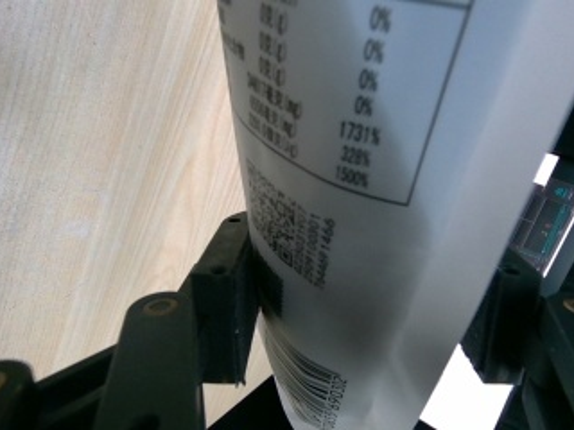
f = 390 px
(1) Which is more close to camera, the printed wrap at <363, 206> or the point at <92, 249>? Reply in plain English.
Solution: Comparing the printed wrap at <363, 206> with the point at <92, 249>, the nearer to the camera is the printed wrap at <363, 206>.
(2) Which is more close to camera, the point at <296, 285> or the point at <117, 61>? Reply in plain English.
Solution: Comparing the point at <296, 285> with the point at <117, 61>, the nearer to the camera is the point at <296, 285>.
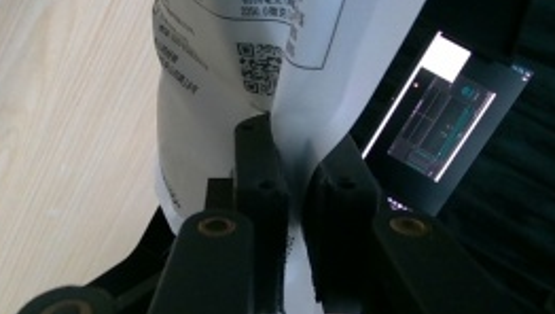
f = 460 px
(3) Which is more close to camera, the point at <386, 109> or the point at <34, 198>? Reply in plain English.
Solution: Comparing the point at <386, 109> with the point at <34, 198>, the nearer to the camera is the point at <34, 198>.
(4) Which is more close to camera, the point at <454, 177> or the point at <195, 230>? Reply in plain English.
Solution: Comparing the point at <454, 177> with the point at <195, 230>, the nearer to the camera is the point at <195, 230>.
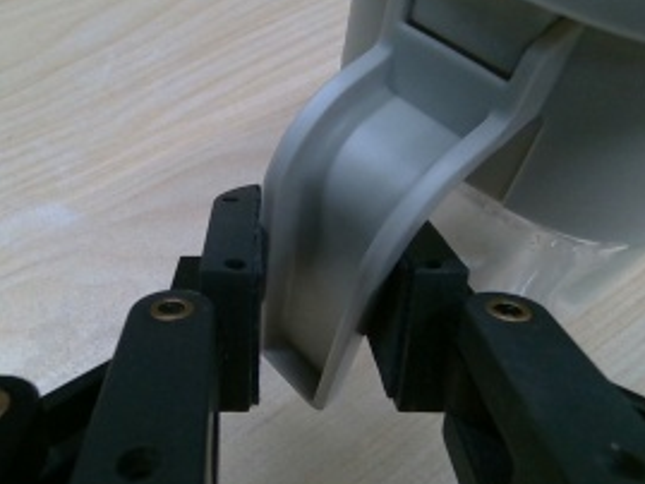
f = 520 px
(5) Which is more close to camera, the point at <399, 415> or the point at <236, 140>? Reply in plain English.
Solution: Comparing the point at <399, 415> with the point at <236, 140>, the nearer to the camera is the point at <399, 415>.
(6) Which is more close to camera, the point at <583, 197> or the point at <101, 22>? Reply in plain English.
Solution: Comparing the point at <583, 197> with the point at <101, 22>, the nearer to the camera is the point at <583, 197>.
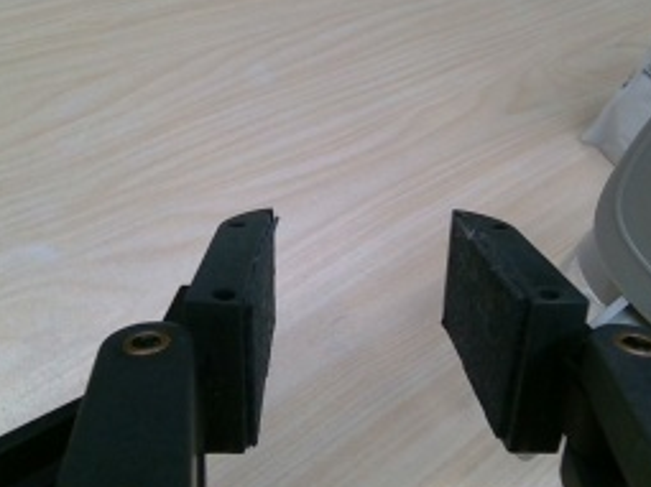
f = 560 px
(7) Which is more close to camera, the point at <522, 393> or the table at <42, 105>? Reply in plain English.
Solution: Comparing the point at <522, 393> with the table at <42, 105>, the nearer to the camera is the point at <522, 393>.
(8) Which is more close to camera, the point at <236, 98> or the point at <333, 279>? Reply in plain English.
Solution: Comparing the point at <236, 98> with the point at <333, 279>, the nearer to the camera is the point at <333, 279>.
